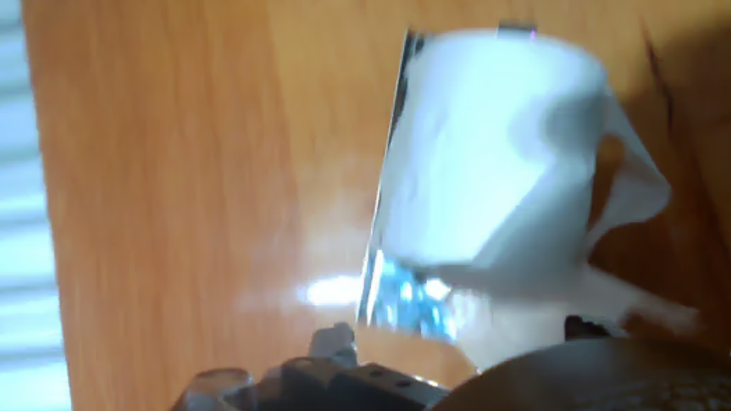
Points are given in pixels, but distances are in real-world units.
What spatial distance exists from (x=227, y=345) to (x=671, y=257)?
0.871ft

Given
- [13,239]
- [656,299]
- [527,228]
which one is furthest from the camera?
[13,239]

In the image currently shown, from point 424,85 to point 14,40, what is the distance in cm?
28.9

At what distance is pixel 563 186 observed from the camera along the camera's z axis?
10.51 inches

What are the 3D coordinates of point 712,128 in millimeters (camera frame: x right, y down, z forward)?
(194, -43, 359)

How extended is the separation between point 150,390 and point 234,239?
0.109 m

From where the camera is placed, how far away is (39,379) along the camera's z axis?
404 mm

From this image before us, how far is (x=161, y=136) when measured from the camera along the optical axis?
395 mm

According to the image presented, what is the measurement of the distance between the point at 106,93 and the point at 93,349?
0.537 feet

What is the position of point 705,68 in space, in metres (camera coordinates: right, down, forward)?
(0.191, -0.077, 0.360)

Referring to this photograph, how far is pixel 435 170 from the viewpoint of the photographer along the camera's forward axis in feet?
0.908

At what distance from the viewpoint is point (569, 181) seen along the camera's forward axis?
26.8cm

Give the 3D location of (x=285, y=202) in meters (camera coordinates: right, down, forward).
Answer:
(-0.049, -0.002, 0.386)

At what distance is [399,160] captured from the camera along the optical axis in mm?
300

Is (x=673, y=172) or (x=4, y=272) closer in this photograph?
(x=673, y=172)

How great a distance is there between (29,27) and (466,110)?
0.306m

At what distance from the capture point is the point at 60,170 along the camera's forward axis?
40.3cm

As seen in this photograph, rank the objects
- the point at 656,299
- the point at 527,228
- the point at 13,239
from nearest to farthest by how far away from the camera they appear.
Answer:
the point at 527,228 < the point at 656,299 < the point at 13,239

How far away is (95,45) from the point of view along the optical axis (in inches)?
15.77

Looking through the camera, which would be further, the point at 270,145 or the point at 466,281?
the point at 270,145

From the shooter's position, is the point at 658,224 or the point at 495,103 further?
the point at 658,224

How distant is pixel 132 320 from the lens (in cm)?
39.7

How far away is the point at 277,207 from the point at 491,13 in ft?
0.568
